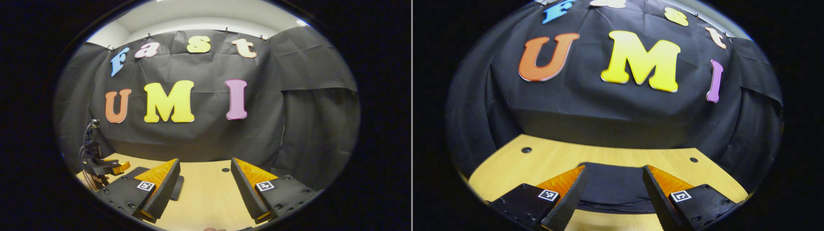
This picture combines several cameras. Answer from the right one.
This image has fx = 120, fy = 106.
Query: How far is pixel x=549, y=193 located from the pale wooden tabletop at x=612, y=155? Measure in millimetres. Just the number.
Result: 433
Query: How far is pixel x=619, y=39 located from the dark folded denim jeans at x=612, y=186? Measure in millimetres. Just the number.
Result: 633
Query: How far is pixel x=570, y=149 located from pixel x=655, y=126? Measure in millimetres. Just the number.
Result: 412
Query: How far is pixel x=634, y=84 located from pixel x=560, y=157? Measure in millimetres. Just the number.
Result: 454
Query: Give me the depth of pixel x=560, y=157. Measure in millimetres. Just the number.
Result: 385
Query: What depth would a depth sensor at the camera report for the pale wooden tabletop at x=612, y=155? Measure in millimetres. Just the number.
Result: 466
